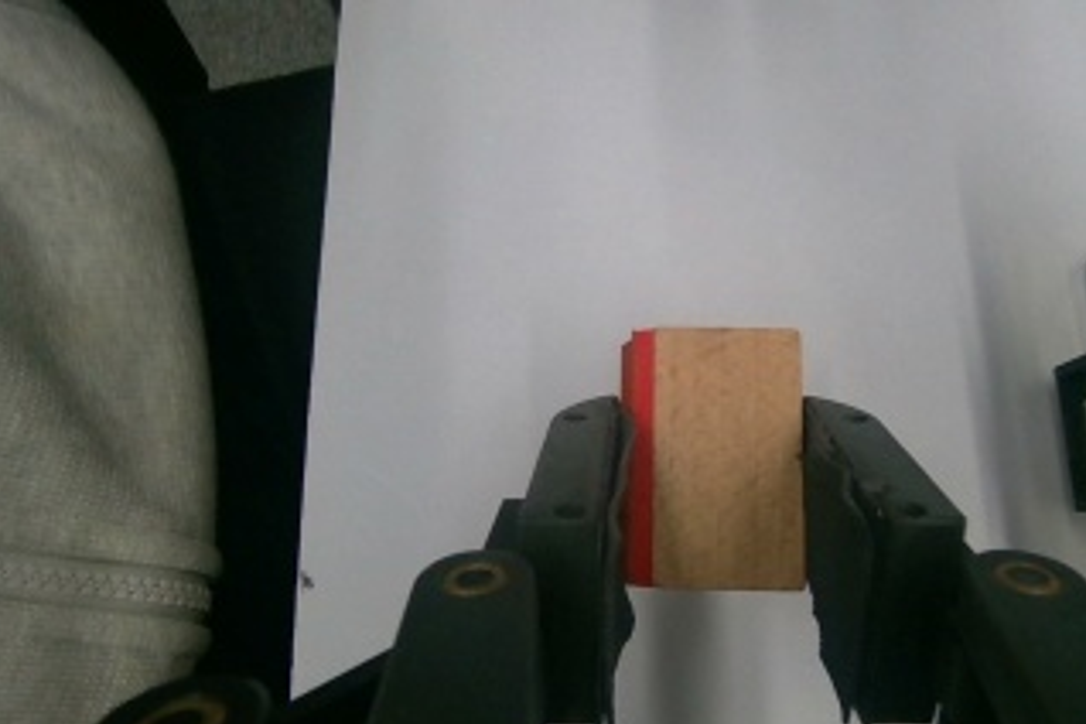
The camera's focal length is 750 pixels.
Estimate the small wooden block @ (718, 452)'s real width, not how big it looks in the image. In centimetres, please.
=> 1.9 centimetres
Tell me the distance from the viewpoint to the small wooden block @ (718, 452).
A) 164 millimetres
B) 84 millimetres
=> B
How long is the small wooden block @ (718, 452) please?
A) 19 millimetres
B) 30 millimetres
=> B
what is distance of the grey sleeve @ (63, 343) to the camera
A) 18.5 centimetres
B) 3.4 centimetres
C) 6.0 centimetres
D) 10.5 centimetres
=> A
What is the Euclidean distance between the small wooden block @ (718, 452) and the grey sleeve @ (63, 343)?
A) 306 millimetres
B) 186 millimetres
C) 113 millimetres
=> B
